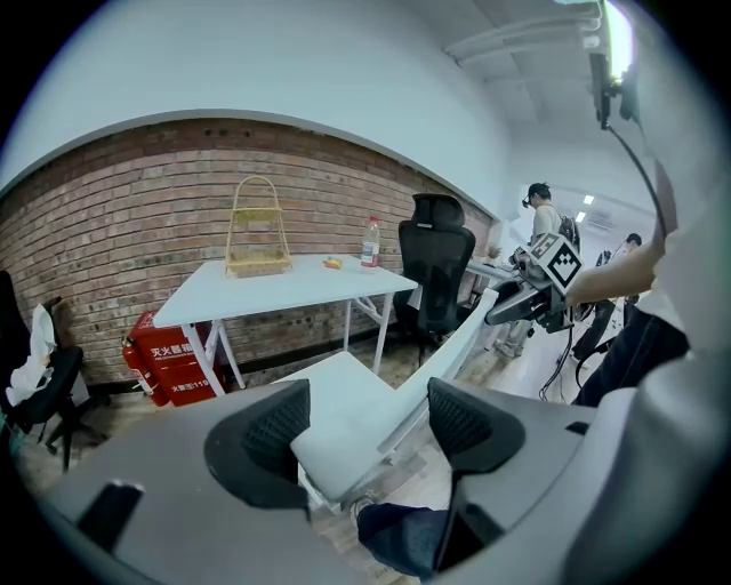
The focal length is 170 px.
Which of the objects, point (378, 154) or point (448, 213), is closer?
point (448, 213)

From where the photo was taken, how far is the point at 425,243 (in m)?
0.93

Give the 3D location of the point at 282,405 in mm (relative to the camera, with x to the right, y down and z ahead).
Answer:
(-36, 47, 62)

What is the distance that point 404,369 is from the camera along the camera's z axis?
48.37 inches

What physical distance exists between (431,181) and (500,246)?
1.77 metres

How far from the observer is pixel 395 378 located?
1.14m

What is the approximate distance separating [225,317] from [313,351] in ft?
3.27

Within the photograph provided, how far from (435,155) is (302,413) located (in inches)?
61.49

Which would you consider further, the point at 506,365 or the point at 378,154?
the point at 506,365

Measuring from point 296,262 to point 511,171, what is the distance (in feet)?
10.32

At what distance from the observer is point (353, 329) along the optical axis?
1403mm

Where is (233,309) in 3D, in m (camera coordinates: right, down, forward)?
(-0.301, 0.032, 0.329)

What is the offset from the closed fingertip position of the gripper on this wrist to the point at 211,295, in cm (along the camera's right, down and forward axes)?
(-42.1, -5.2, 25.5)

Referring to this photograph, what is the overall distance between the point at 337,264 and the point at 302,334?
26.16 inches

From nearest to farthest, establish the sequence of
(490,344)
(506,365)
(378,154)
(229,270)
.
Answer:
(229,270) < (378,154) < (506,365) < (490,344)

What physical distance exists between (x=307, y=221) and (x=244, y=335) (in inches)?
30.37

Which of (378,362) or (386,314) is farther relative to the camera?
(378,362)

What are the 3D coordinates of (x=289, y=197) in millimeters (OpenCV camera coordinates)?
(-411, -510, 787)

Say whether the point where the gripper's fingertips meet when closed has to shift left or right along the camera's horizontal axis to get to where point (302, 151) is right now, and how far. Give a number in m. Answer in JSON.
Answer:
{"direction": "left", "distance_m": 0.354}

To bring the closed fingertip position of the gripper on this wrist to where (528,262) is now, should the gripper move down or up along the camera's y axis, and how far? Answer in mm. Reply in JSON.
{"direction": "up", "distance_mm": 113}

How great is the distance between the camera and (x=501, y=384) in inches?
43.18

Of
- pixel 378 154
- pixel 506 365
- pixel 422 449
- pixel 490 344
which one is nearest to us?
pixel 422 449

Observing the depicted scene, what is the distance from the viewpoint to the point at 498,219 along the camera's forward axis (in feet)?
6.90

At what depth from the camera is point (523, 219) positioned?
7.707 ft

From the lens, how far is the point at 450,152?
43.53 inches

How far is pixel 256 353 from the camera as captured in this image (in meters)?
0.98

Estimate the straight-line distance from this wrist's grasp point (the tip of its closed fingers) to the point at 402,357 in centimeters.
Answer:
136.0
